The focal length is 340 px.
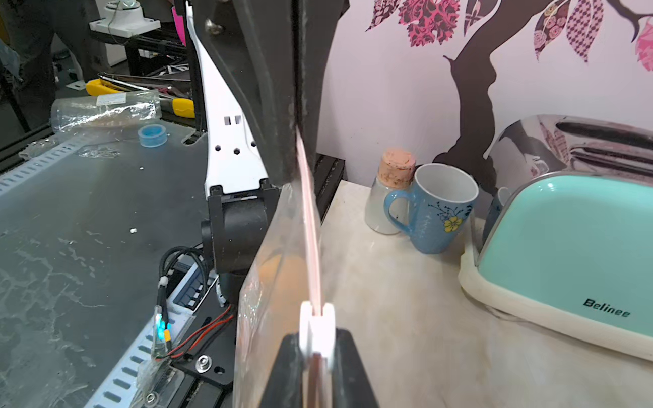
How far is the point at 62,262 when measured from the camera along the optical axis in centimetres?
42.8

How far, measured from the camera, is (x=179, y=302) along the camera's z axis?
15.98 inches

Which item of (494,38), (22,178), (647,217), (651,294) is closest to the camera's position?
(647,217)

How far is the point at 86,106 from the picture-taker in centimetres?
60.7

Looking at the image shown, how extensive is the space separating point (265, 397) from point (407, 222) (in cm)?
43.7

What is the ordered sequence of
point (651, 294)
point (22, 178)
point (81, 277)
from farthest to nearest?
point (22, 178), point (81, 277), point (651, 294)

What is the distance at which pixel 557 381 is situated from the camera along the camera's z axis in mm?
389

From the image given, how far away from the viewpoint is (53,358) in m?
0.349

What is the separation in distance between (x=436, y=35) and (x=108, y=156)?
1.916 feet

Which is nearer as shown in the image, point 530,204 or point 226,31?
point 226,31

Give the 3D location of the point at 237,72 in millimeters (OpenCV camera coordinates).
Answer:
(-35, -48, 126)

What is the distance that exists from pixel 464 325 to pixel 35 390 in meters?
0.445

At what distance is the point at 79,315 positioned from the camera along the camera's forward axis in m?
0.382

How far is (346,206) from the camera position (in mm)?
564

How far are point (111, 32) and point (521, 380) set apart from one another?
1264 millimetres

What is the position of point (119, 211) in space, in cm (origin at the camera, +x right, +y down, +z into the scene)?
(-30.7, 0.8, 49.9)

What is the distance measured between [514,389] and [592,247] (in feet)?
0.520

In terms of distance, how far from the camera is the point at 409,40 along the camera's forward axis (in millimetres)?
504

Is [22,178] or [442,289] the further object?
[22,178]

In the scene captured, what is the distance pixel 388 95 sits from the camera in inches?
22.30

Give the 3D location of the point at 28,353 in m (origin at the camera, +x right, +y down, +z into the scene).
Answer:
(-0.297, 0.137, 0.350)

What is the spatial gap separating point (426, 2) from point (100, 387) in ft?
1.897
